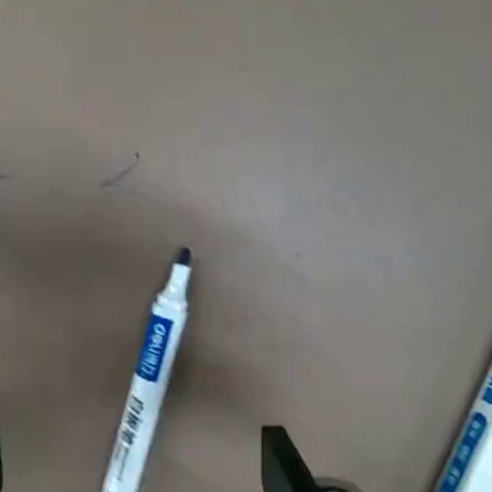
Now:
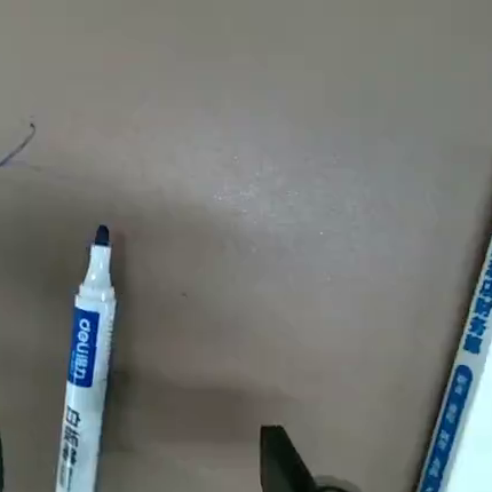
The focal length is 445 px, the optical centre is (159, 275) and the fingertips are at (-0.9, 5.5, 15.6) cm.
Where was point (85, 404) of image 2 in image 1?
[148, 396]
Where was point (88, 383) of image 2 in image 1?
[154, 379]
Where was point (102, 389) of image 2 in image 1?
[165, 385]
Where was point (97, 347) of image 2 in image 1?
[167, 349]
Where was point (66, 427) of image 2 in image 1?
[129, 412]
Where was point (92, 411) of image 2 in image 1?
[153, 402]
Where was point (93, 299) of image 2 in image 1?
[169, 308]
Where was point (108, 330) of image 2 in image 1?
[178, 336]
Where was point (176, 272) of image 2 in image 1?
[241, 295]
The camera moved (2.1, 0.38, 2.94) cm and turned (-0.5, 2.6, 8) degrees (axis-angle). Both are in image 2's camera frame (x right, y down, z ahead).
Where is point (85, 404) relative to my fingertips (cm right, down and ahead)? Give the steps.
Same point in image 1: (148, 396)
Lens distortion: small
Corrected for the turn = (148, 396) rotated by (0.5, -2.6, -8) degrees = (145, 394)
Parallax in x = 145 - 85 = 60 px
Pixels from centre = 145 - 159 = -14 px
Depth = (focal length × move right - pixels from centre × move ahead) / parallax = (445 × 2.1 - (-14) × 2.94) / 60 = (934.5 - (-41.16)) / 60 = 975.66 / 60 = 16.3 cm
Right of the camera = (x - centre x) × depth / focal length = (85 - 159) × 16.3 / 445 = -2.7 cm
Down from the camera = (y - centre y) × depth / focal length = (404 - 275) × 16.3 / 445 = 4.7 cm
Offset = (right, down, depth) - fingertips = (-2.7, 4.7, 16.3) - (-0.9, 5.5, 15.6) = (-1.8, -0.8, 0.7) cm
Between the fingers? maybe
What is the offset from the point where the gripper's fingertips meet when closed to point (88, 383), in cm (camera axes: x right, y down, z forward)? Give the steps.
Same point in image 1: (154, 379)
Lens distortion: small
Corrected for the turn = (154, 379) rotated by (0.5, -2.6, -8) degrees = (148, 376)
Parallax in x = 148 - 88 = 60 px
Pixels from centre = 148 - 159 = -11 px
Depth = (focal length × move right - pixels from centre × move ahead) / parallax = (445 × 2.1 - (-11) × 2.94) / 60 = (934.5 - (-32.34)) / 60 = 966.84 / 60 = 16.1 cm
Right of the camera = (x - centre x) × depth / focal length = (88 - 159) × 16.1 / 445 = -2.6 cm
Down from the camera = (y - centre y) × depth / focal length = (383 - 275) × 16.1 / 445 = 3.9 cm
Offset = (right, down, depth) - fingertips = (-2.6, 3.9, 16.1) - (-0.9, 5.5, 15.6) = (-1.7, -1.6, 0.5) cm
Between the fingers? maybe
